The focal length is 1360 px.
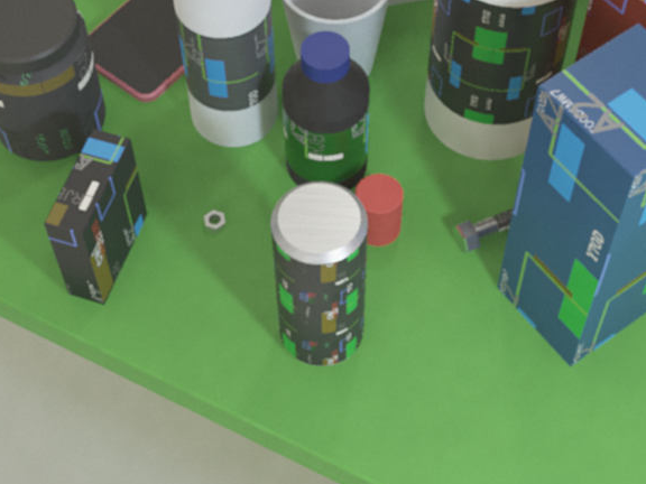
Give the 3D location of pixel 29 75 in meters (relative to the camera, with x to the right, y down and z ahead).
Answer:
(-0.182, -0.104, 0.847)

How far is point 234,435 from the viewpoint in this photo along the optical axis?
1.730 metres

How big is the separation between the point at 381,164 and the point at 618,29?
19.0cm

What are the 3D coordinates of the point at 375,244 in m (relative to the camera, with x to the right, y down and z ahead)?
(0.034, 0.002, 0.886)

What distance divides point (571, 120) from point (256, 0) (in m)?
0.230

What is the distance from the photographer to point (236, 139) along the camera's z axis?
924mm

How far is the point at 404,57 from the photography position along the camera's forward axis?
97.0 cm

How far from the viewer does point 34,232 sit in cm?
89.7

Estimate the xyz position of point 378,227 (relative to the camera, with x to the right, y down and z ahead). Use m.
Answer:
(0.035, -0.009, 0.868)

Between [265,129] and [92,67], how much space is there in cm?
12.4

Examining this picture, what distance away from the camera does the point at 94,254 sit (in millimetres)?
823

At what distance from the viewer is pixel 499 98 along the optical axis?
0.864m

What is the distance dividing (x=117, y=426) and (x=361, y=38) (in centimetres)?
96.0

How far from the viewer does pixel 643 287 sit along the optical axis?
81.3 cm

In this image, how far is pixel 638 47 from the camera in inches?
27.70

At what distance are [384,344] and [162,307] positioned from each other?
14.3 centimetres

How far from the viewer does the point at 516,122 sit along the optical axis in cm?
89.0
